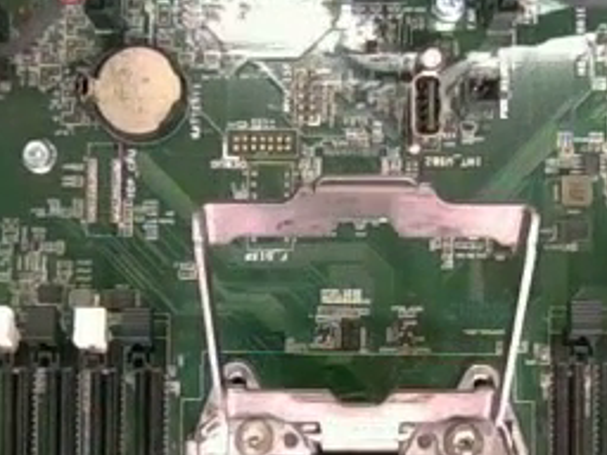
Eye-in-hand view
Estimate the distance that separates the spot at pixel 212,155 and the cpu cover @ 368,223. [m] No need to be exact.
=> Around 0.04 metres, point to point.
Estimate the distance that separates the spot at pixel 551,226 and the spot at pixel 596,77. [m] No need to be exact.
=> Around 0.04 metres, point to point.
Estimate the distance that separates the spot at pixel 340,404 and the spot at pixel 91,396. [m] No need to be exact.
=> Around 0.06 metres, point to point.
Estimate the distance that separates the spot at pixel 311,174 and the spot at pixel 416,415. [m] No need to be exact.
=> Around 0.06 metres, point to point.
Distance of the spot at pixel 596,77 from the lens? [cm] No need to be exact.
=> Depth: 22 centimetres.
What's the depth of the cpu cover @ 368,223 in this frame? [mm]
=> Looks like 216 millimetres.
